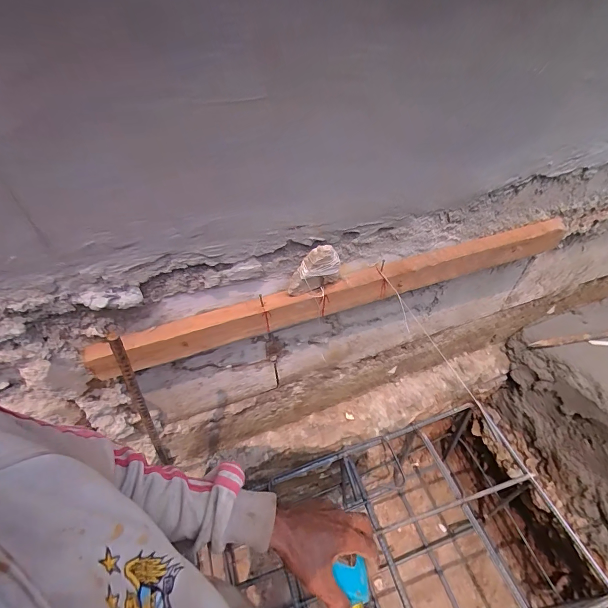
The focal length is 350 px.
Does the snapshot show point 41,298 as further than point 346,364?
No

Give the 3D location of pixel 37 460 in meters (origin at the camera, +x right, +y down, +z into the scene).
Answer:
(-0.149, 0.088, 0.195)

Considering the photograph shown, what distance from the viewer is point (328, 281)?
56.0cm

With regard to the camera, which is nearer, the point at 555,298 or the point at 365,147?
the point at 365,147

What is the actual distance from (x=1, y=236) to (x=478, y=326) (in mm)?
990

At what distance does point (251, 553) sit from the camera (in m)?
1.228

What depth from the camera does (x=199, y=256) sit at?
46.0cm

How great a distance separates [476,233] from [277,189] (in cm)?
40.9

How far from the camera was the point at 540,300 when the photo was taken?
38.48 inches

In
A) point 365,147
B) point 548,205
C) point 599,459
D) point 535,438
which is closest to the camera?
point 365,147

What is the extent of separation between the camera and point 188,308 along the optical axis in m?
0.526

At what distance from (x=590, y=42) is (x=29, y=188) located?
66.5 centimetres

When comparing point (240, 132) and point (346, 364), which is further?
point (346, 364)

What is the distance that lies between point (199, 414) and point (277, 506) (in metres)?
0.376

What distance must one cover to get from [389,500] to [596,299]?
100.1 cm

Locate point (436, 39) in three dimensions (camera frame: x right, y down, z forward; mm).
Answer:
(140, -278, 367)

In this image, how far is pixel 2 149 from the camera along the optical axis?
0.314 metres

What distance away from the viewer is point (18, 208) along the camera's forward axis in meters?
0.351

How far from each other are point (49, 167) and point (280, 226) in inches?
10.05

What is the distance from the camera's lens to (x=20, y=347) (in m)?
0.456

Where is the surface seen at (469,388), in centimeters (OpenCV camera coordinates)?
(50.4, 25.6, 106.0)

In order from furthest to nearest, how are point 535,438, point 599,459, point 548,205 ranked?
point 535,438 → point 599,459 → point 548,205

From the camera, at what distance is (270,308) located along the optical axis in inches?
21.70
